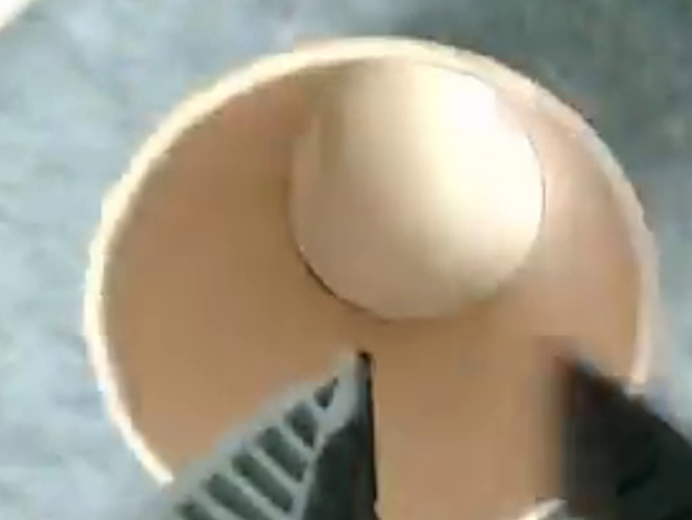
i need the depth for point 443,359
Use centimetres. Around 20.8 centimetres.
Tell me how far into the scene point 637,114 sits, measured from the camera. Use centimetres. Around 21.0 centimetres.
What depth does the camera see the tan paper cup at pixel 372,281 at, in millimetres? Close to 223 millimetres.
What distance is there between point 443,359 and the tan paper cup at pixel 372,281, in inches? Around 0.9 inches.
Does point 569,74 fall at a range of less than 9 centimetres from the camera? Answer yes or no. no
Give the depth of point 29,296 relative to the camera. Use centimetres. About 23.6 centimetres.
